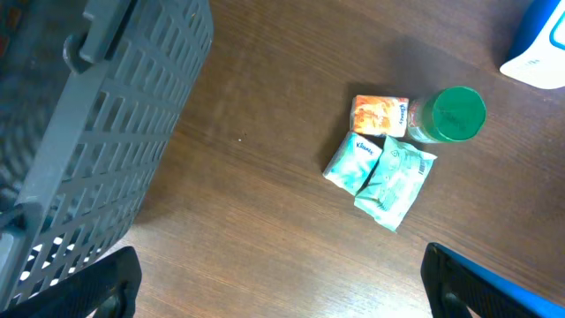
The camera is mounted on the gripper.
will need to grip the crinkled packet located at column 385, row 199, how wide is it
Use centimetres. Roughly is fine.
approx. 7 centimetres
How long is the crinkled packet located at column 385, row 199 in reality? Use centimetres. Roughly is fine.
approx. 11 centimetres
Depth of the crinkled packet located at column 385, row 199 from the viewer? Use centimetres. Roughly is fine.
approx. 38 centimetres
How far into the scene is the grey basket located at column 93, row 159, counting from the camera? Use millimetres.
approx. 207 millimetres
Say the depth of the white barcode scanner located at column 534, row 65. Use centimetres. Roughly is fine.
approx. 38 centimetres
